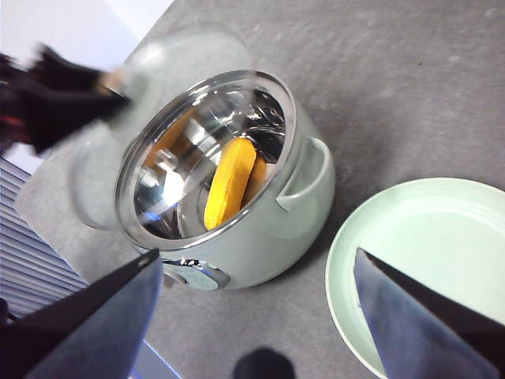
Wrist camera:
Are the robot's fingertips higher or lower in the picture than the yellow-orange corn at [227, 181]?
Lower

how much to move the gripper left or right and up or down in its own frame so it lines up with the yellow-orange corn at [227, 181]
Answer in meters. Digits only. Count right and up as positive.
-0.036, -0.069

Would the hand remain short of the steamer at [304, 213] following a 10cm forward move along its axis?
Yes

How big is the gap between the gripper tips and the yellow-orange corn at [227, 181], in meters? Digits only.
0.285

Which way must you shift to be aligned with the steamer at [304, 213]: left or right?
right

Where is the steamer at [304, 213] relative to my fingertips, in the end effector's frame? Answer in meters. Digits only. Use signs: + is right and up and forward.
0.046, -0.080, 0.208

